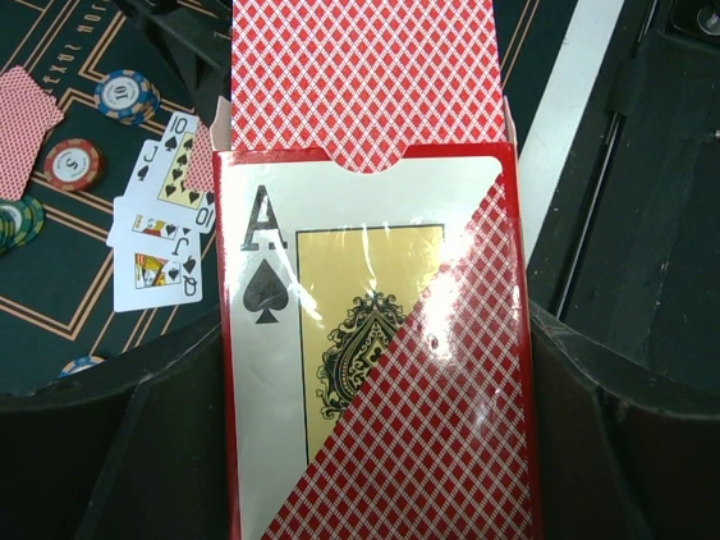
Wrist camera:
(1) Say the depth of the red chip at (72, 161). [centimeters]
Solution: It's 37.0 cm away.
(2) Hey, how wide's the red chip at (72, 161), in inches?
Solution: 1.7 in or so.
